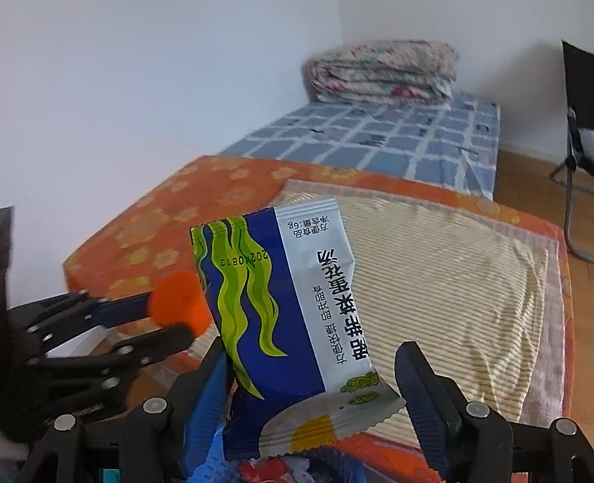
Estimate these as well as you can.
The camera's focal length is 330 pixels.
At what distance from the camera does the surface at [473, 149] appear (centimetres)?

~97.5 cm

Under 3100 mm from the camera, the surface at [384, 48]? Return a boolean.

true

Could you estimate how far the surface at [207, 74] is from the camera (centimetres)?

~108.0 cm

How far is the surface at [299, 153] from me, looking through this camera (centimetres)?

~108.7 cm

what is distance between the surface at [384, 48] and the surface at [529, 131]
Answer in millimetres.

~994 mm

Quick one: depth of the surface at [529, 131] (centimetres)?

~147.5 cm

